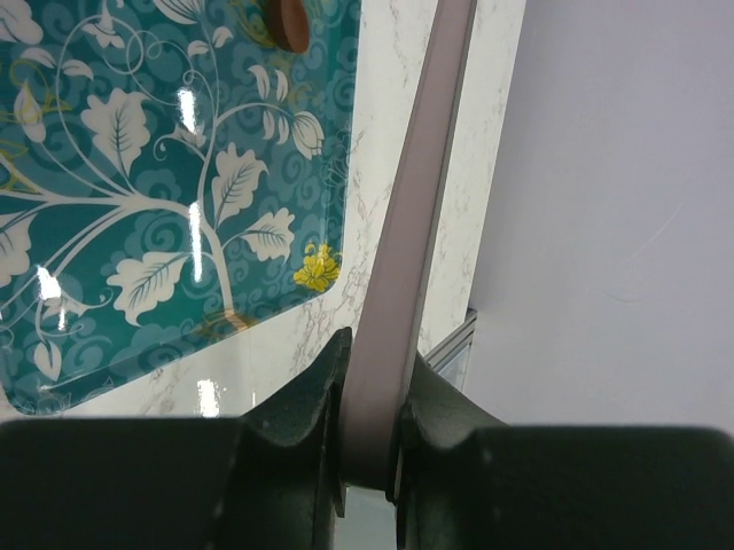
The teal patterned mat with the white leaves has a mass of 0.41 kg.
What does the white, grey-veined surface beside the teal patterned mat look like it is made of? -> Marble
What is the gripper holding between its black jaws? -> A long, flat, pinkish-grey strip
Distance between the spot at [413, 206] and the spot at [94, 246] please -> approximately 8.2 inches
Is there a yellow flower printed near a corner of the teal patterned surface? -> Yes, a yellow flower is printed near one of its corners.
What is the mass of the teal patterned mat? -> 0.41 kg
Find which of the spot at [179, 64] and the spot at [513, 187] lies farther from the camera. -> the spot at [513, 187]
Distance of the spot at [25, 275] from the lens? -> approximately 8.7 inches
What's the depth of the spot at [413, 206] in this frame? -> approximately 4.5 inches
